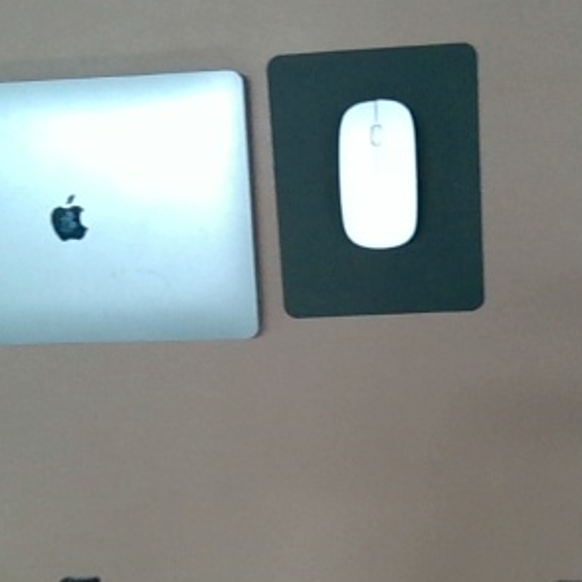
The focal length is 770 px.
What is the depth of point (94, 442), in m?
0.663
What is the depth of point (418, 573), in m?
0.671
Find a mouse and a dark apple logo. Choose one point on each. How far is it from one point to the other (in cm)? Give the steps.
Mouse: at (377, 129), depth ≈ 58.3 cm
Dark apple logo: at (68, 228), depth ≈ 62.6 cm
Gap in the image plane ≈ 26.2 cm
Depth gap = 62.6 − 58.3 = 4.3 cm
Distance = √(gap in the image plane² + depth gap²) = √(26.2² + 4.3²) = 26.6 cm
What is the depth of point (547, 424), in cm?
64.0
